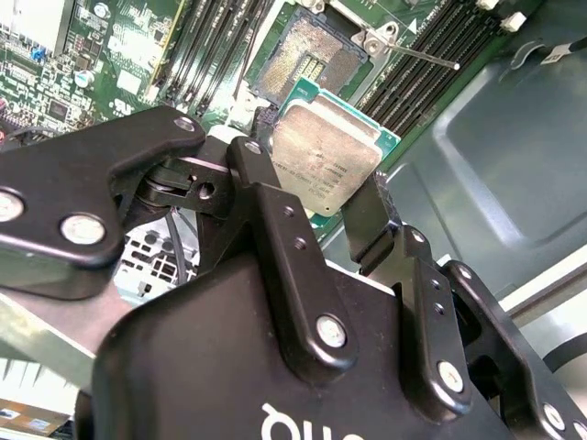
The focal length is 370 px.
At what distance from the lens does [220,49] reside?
221mm

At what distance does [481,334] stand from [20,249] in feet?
0.377

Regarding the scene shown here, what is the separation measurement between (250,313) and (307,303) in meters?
0.011

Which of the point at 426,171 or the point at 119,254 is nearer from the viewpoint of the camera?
the point at 119,254

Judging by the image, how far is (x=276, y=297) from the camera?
7.2cm

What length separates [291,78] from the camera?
23.1cm

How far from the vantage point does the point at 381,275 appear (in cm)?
11.8

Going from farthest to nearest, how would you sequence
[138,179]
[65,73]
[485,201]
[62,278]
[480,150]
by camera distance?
[65,73]
[480,150]
[485,201]
[138,179]
[62,278]

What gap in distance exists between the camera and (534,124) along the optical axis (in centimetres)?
18.0

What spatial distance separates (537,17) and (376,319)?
22.1 cm

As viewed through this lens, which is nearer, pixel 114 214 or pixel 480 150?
pixel 114 214

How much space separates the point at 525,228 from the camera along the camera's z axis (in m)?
0.158

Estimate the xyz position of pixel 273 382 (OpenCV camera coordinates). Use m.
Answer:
(-0.003, 0.027, 0.060)

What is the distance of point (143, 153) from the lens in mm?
87

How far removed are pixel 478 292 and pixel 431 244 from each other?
90 mm

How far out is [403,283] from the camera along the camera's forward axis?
0.333ft

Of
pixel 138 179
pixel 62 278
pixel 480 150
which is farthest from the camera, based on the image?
pixel 480 150

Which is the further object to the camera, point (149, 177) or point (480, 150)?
point (480, 150)

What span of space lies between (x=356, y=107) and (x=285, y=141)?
12.1 centimetres

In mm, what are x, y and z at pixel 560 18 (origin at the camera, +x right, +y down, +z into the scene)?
(143, -106, 191)

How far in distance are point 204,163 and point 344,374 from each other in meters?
0.069

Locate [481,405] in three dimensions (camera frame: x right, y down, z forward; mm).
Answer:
(43, 42, 81)

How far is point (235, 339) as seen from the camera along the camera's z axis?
6.3 cm
